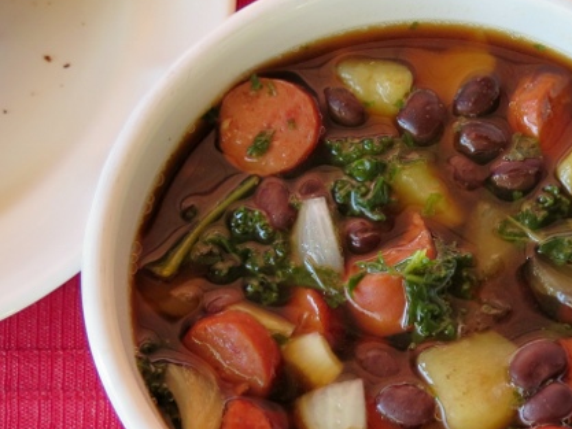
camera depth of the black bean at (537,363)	359 mm
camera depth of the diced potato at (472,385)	360 mm
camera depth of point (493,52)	387 mm
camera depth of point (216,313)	361 mm
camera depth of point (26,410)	388 mm
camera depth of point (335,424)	357 mm
